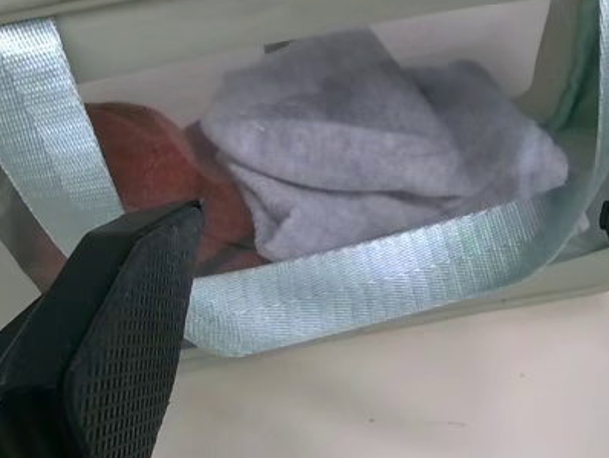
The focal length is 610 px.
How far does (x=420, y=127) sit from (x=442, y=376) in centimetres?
8.9

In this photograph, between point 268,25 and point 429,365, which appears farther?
point 429,365

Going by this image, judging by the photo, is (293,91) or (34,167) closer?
(34,167)

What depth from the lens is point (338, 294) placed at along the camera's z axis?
0.597ft

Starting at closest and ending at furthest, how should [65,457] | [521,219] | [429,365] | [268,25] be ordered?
[65,457] → [268,25] → [521,219] → [429,365]

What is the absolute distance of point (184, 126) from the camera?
191 millimetres

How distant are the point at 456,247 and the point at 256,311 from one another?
6.3 centimetres

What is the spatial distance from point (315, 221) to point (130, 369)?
0.117 m

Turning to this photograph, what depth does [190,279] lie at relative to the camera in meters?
0.101

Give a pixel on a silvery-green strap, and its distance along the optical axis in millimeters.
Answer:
[366,267], 181 millimeters

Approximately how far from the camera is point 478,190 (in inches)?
7.36

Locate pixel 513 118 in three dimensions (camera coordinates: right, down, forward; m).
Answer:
(0.068, -0.036, 0.191)

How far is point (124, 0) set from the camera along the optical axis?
0.117 m

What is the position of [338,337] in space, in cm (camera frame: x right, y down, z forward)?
(1.3, 4.0, 22.8)

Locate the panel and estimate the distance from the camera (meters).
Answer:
(366,138), 0.190 meters

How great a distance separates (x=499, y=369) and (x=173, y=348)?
0.157 metres

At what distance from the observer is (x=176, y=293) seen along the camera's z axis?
9.2 centimetres

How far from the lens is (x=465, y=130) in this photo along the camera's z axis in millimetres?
195

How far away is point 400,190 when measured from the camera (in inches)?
7.46
